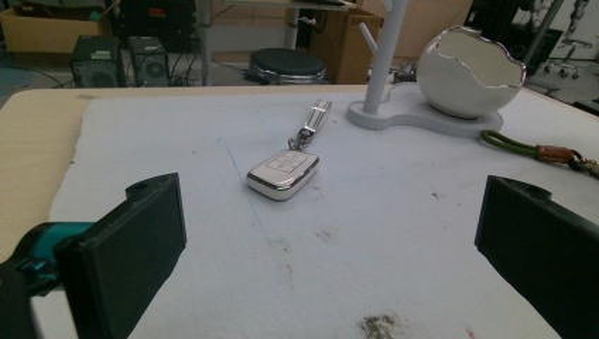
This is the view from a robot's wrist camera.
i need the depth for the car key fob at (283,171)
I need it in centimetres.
Somewhere near 26.0 centimetres.
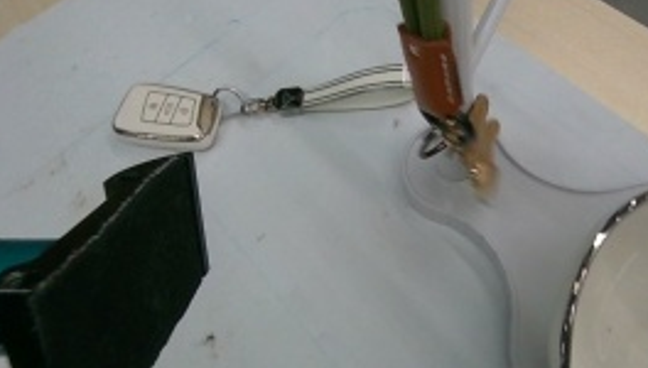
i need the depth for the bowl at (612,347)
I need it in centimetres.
Somewhere near 21.6 centimetres.
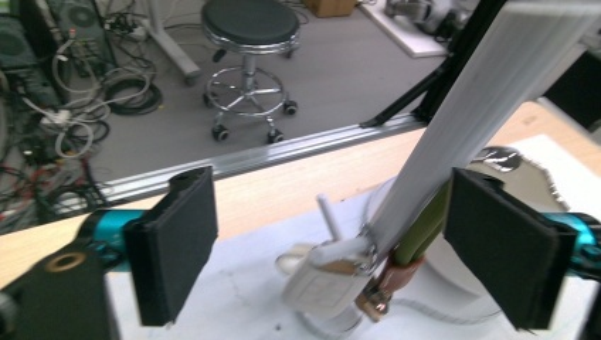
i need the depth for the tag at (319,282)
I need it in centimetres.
Somewhere near 17.3 centimetres.
